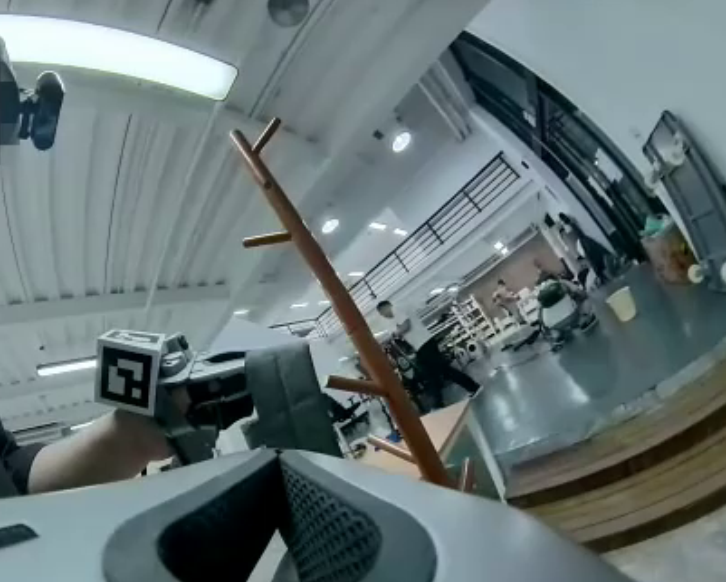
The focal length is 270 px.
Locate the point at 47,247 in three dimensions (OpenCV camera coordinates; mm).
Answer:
(-2205, -409, 1157)

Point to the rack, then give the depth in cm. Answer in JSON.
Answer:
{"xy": [343, 301], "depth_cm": 40.5}

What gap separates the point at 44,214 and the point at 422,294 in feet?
20.641

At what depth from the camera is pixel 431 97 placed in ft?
15.529

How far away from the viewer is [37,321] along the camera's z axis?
50.64 inches

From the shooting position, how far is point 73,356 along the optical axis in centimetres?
212.4

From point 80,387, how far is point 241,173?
3998 mm

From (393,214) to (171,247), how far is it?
533.1 cm

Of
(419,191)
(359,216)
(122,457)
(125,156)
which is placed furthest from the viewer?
(419,191)

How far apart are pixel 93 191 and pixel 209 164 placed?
2.720 ft

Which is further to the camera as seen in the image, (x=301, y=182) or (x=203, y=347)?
(x=203, y=347)

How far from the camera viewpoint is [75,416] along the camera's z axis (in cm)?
265.6

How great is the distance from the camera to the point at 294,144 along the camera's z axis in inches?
75.29

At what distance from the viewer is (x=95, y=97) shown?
0.749 m

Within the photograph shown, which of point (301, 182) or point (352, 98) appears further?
point (301, 182)

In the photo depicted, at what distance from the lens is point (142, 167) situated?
4.436 feet

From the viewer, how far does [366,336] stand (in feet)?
1.285

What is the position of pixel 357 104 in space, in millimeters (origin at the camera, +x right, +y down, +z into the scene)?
(22, -1389, 1908)
